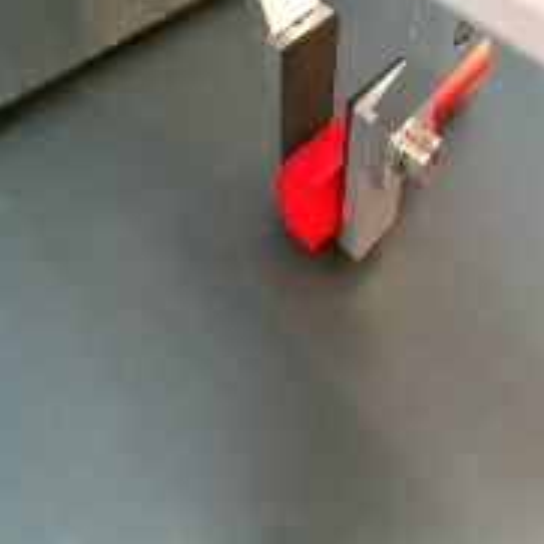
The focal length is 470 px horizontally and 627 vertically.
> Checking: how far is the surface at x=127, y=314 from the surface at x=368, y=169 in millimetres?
75 millimetres
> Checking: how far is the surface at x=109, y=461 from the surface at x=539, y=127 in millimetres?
179 millimetres
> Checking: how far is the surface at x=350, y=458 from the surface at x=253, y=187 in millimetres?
78 millimetres
